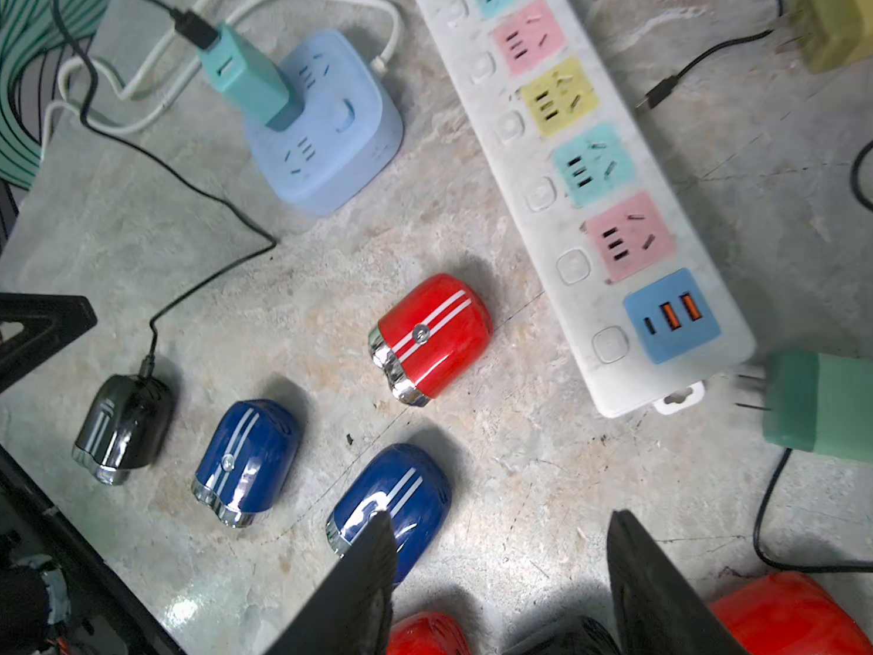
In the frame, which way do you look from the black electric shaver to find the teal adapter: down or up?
Up.
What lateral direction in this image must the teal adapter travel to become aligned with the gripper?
Right.
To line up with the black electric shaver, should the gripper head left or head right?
Left.
